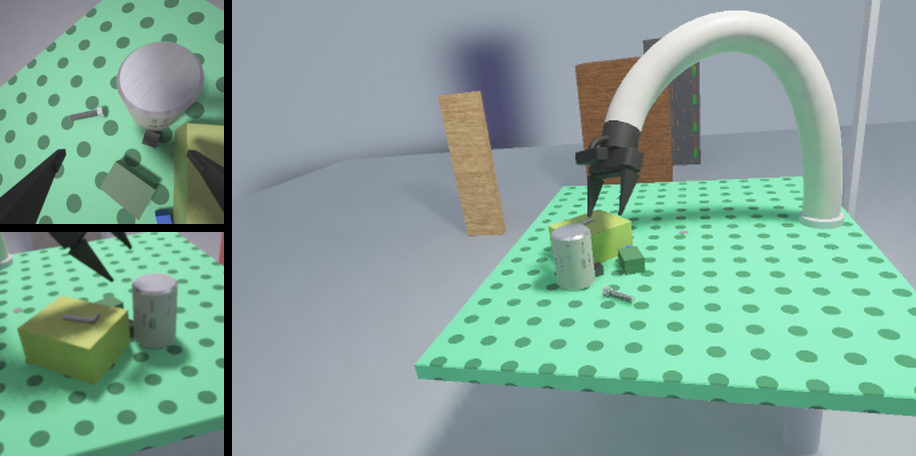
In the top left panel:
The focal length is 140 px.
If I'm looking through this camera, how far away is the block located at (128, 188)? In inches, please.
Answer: 6.8
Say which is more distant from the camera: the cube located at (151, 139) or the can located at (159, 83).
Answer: cube
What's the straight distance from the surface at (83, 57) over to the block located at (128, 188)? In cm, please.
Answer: 24.9
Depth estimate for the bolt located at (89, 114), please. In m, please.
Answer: 0.233
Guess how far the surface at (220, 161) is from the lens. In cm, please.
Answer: 12.6
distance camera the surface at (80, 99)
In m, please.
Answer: 0.260
